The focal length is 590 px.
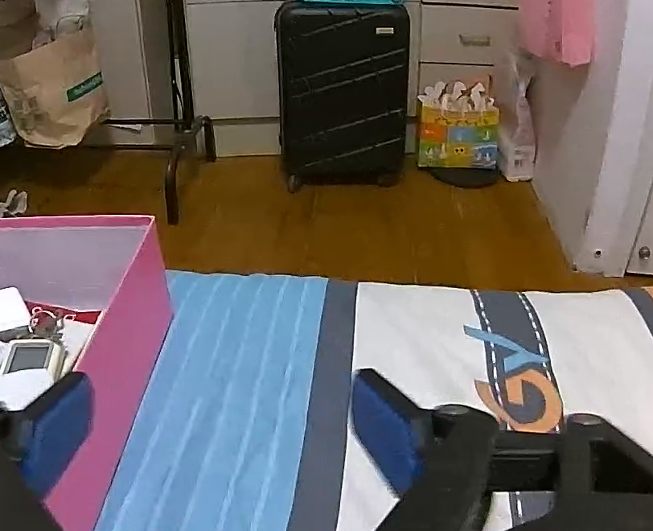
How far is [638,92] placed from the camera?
117.8 cm

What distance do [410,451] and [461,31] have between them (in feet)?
6.03

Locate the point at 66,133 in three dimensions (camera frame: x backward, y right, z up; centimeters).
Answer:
(-154.4, -72.3, 37.5)

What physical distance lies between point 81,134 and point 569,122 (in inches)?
53.36

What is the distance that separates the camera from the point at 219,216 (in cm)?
161.4

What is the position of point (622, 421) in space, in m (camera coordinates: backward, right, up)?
(-0.446, 0.251, -0.128)

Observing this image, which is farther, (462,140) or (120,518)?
(462,140)

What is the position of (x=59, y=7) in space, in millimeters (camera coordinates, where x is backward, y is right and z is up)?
(-1540, -769, 776)

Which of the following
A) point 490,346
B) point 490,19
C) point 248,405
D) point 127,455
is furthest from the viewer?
point 490,19

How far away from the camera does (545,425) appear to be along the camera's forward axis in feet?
1.49

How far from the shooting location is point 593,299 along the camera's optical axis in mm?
611

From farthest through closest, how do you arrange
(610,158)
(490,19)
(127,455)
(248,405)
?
1. (490,19)
2. (610,158)
3. (248,405)
4. (127,455)

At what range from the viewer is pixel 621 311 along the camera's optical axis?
58.5 cm

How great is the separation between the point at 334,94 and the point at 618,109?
0.76m

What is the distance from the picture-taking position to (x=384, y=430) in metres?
0.11

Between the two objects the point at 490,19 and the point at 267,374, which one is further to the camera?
the point at 490,19

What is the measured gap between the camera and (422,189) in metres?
1.79

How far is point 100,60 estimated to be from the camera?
1.77 m

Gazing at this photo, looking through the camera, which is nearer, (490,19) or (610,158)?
(610,158)

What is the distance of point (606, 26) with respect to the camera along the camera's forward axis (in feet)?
3.93

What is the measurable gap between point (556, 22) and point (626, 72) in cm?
25.7

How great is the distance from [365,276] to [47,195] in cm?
99.9

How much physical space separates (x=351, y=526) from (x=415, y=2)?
1.62 meters
